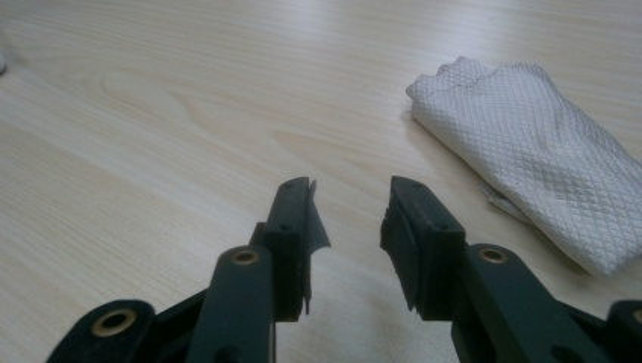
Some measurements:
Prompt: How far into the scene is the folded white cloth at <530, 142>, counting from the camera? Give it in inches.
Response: 5.8

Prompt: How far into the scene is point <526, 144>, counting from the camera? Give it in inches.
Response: 5.8

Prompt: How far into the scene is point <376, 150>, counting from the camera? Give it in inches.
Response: 7.1

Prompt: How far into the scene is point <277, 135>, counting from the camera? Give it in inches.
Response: 7.6

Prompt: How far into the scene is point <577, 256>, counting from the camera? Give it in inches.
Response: 4.8

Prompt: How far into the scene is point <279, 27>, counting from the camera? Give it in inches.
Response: 11.0

